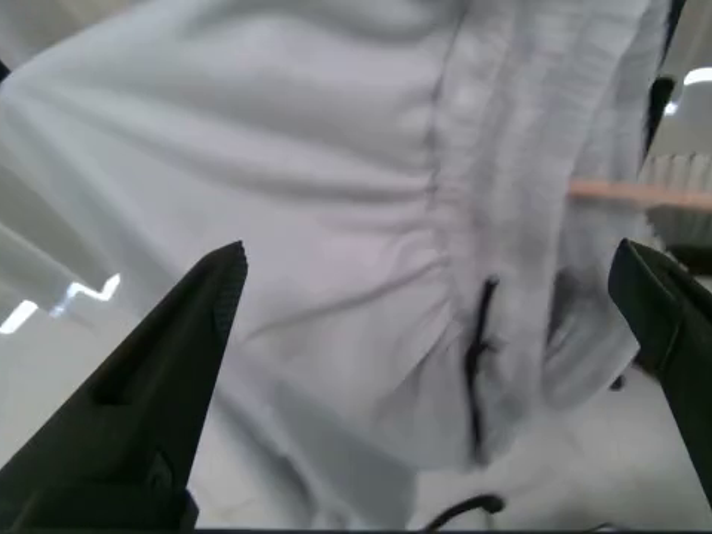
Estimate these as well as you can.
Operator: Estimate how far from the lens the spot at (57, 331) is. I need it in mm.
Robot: 1607mm
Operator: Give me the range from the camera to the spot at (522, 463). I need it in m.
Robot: 1.090m
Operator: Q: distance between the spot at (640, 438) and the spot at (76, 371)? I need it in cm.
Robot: 156.4cm
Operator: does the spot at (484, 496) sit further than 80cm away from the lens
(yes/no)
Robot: Yes
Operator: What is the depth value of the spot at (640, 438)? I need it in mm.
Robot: 1049mm
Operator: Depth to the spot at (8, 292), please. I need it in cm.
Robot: 161.3cm
